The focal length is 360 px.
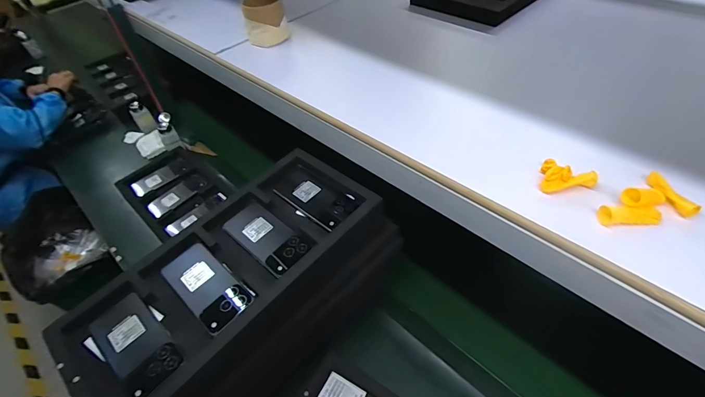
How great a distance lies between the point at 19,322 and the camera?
156.3cm

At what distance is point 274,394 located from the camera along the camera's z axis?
649mm

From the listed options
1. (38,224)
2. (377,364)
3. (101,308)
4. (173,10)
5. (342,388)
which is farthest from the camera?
(38,224)

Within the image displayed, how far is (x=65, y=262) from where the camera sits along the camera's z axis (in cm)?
113.6

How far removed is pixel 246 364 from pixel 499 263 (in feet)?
1.988

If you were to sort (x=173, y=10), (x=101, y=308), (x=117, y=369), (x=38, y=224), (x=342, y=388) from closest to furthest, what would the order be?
(x=117, y=369)
(x=101, y=308)
(x=342, y=388)
(x=173, y=10)
(x=38, y=224)

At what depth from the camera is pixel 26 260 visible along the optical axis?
1.077 meters

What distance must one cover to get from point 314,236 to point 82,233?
1056 mm

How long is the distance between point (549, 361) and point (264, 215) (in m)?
0.686

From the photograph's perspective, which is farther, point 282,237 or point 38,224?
point 38,224

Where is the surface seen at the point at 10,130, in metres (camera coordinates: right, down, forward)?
(-0.933, -0.185, 0.984)

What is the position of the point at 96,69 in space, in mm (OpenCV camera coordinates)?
(-1006, -508, 1415)

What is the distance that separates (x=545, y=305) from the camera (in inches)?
31.94

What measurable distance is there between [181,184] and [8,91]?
0.578 metres

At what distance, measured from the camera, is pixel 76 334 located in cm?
49.5

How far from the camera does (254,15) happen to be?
703 millimetres

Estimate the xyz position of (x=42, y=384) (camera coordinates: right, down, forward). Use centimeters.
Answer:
(-123.5, 73.9, 143.7)

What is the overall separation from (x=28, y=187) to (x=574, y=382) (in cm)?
164.4

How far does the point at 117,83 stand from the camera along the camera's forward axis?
4.884 ft

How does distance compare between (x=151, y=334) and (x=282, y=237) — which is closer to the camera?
(x=151, y=334)

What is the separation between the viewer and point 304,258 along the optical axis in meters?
0.547

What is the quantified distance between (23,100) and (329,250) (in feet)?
3.922

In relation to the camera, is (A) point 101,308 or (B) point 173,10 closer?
(A) point 101,308
